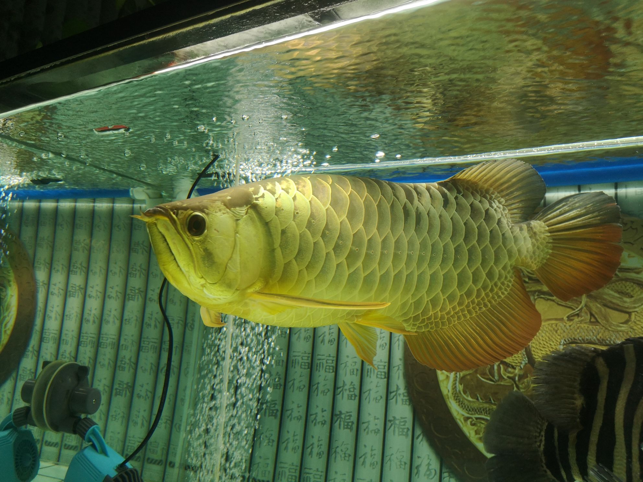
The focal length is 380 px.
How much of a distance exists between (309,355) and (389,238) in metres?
1.50

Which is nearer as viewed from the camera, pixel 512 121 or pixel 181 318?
pixel 512 121

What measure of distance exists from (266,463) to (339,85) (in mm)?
1733

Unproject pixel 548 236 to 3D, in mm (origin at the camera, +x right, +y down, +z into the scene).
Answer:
(265, -5, 440)

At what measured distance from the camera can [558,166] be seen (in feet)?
3.73

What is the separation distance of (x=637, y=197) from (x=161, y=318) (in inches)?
83.1

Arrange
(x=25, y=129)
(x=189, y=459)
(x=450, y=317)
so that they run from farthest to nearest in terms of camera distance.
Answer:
(x=189, y=459), (x=25, y=129), (x=450, y=317)

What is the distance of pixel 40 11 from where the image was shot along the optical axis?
2.89 ft

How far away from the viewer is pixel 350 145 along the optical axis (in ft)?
3.82

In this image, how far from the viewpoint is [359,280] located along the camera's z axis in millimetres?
378

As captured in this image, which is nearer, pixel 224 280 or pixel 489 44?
pixel 224 280

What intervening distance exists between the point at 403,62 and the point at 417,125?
1.04ft

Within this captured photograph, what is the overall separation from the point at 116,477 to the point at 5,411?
3.04 feet

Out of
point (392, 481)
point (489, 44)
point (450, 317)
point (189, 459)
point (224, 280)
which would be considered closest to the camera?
point (224, 280)

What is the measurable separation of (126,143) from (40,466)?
148cm

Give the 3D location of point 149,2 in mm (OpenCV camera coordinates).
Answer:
(-294, -408, 646)

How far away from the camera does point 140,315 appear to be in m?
2.04

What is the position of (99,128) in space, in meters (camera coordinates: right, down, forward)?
(-0.69, -0.35, 1.17)

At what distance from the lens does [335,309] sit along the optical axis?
37 centimetres

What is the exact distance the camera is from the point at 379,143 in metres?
1.13

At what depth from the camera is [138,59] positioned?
65 centimetres

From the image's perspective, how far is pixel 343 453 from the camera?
5.54 ft

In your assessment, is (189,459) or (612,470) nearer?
(612,470)
